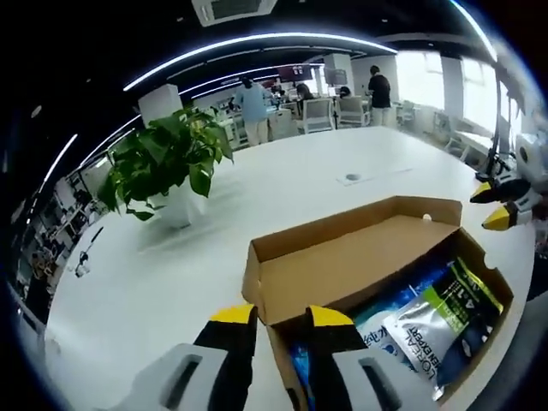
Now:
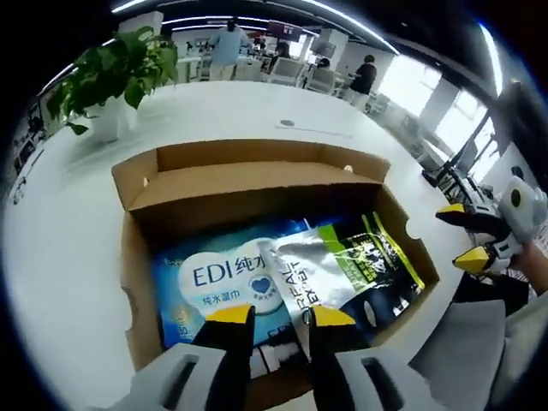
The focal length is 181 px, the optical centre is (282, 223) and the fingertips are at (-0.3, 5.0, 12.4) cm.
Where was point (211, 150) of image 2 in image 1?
[307, 233]
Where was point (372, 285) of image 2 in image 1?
[467, 324]
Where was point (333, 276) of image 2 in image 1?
[439, 329]
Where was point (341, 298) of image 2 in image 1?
[446, 344]
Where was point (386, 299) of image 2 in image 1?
[476, 331]
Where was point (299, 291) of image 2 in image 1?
[418, 348]
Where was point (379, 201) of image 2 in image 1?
[460, 245]
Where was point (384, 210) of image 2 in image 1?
[465, 251]
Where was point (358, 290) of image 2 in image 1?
[457, 333]
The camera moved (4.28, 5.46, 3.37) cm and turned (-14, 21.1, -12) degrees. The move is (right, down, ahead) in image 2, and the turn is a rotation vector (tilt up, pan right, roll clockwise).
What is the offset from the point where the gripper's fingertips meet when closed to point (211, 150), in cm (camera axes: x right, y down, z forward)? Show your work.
Match in image 1: (307, 233)
Lens distortion: too large to triangulate
Depth by eye ≈ 24.5 cm
Right of the camera ≈ -10.8 cm
Down from the camera ≈ -11.1 cm
From the fingertips = (right, down, depth) − fingertips = (-10.8, -11.1, 24.5) − (-0.3, 5.0, 12.4) = (-10.5, -16.1, 12.1) cm
Is that point where the fingertips would close? no
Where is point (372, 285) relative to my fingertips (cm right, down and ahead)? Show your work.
Match in image 1: (467, 324)
Lens distortion: too large to triangulate
Depth by eye ≈ 14.6 cm
Right of the camera ≈ 8.4 cm
Down from the camera ≈ 5.8 cm
From the fingertips = (right, down, depth) − fingertips = (8.4, 5.8, 14.6) − (-0.3, 5.0, 12.4) = (8.7, 0.8, 2.2) cm
Is that point where the fingertips would close? no
